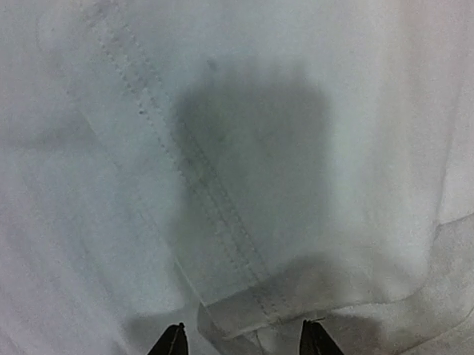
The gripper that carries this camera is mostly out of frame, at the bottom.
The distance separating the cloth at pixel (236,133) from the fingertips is 6.1 centimetres.
